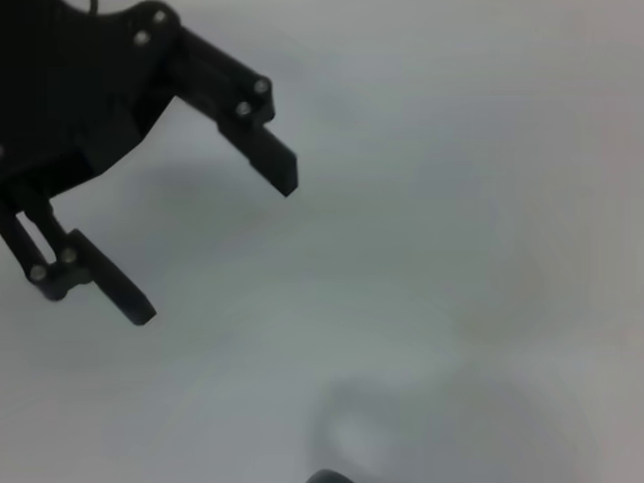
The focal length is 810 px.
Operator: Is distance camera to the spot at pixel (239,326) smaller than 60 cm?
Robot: Yes
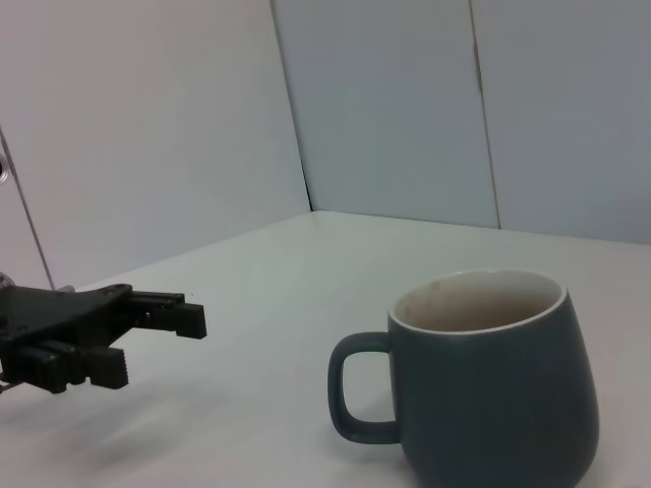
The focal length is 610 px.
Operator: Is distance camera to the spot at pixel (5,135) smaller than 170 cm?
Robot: Yes
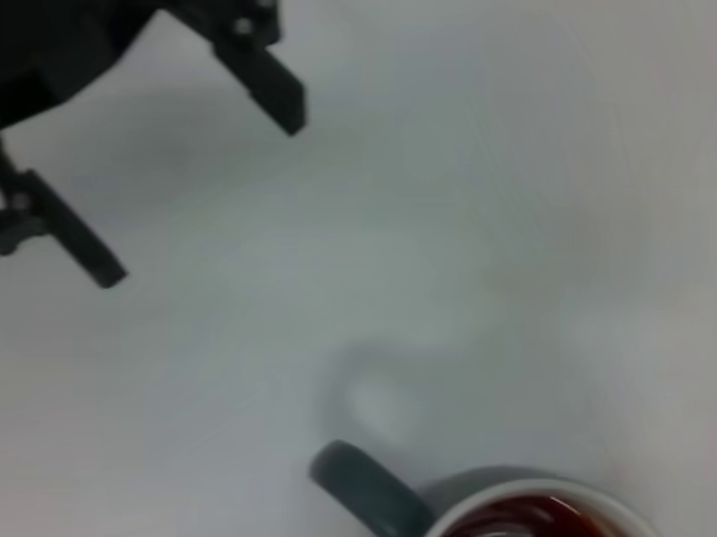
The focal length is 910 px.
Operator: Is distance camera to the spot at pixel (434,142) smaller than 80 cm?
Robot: Yes
